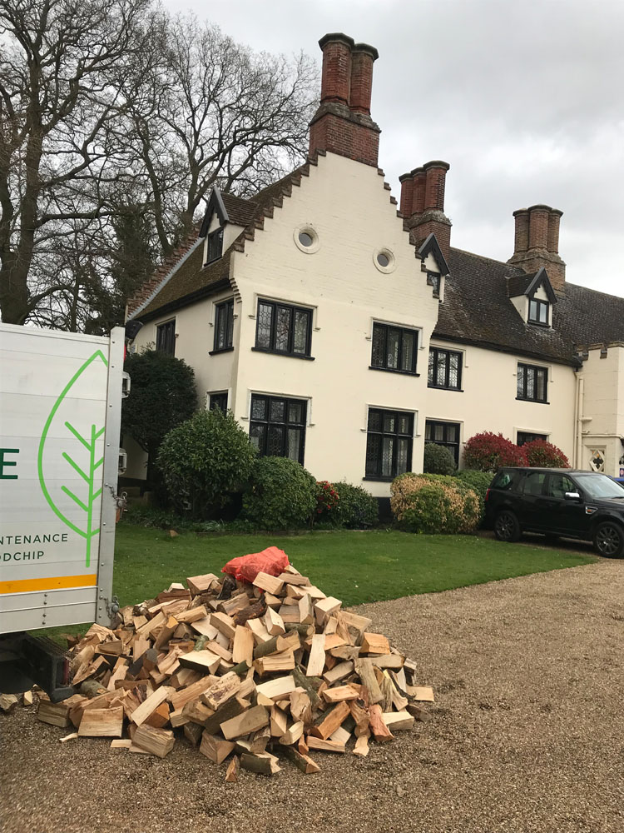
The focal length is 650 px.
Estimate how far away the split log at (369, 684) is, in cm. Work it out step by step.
Opposite edges: (360, 657), (376, 703)
Actual size ≈ 38.0 cm
Apparent size = √((376 - 360)² + (703 - 657)²) = 49 px
Depth = focal length · actual size / apparent size = 650 · 38.0 / 49 = 504.1 cm
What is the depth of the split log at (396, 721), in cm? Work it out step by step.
Opposite edges: (384, 723), (414, 718)
Actual size ≈ 22.7 cm
Apparent size = √((414 - 384)² + (723 - 718)²) = 30 px
Depth = focal length · actual size / apparent size = 650 · 22.7 / 30 = 491.8 cm
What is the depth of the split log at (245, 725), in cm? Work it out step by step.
Opposite edges: (223, 735), (268, 712)
Actual size ≈ 33.8 cm
Apparent size = √((268 - 223)² + (735 - 712)²) = 51 px
Depth = focal length · actual size / apparent size = 650 · 33.8 / 51 = 430.8 cm
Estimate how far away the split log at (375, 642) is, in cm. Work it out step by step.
Opposite edges: (361, 645), (390, 645)
Actual size ≈ 24.8 cm
Apparent size = 390 - 361 = 29 px
Depth = focal length · actual size / apparent size = 650 · 24.8 / 29 = 555.9 cm
